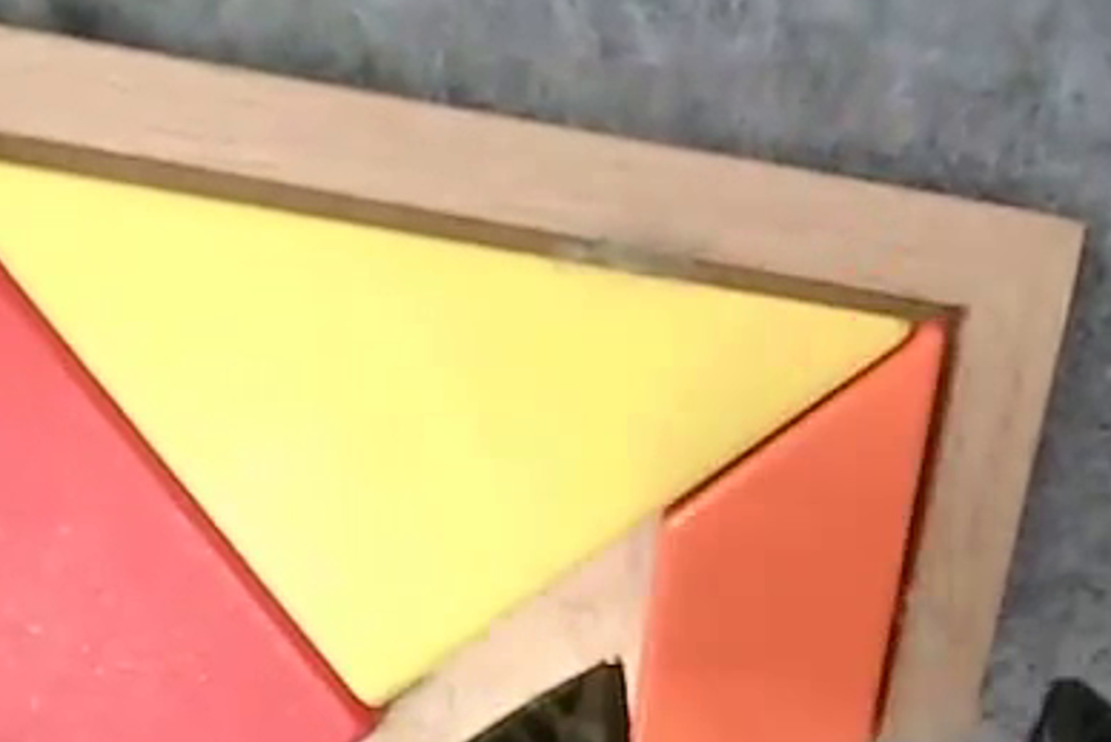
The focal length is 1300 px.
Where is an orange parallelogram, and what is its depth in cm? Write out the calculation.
Location: (777, 620)
Edges: (649, 606), (891, 652)
Apparent span = √((891 - 649)² + (652 - 606)²) = 246 px
True span ≈ 2.6 cm
Distance = focal length · true span / apparent span = 1300 · 2.6 / 246 = 13.7 cm
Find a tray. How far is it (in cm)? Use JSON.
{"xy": [995, 534], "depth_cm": 13.6}
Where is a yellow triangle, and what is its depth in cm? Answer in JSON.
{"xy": [433, 408], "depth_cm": 13.2}
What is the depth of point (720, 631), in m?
0.137
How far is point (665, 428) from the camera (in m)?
0.133
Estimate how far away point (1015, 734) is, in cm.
14.9
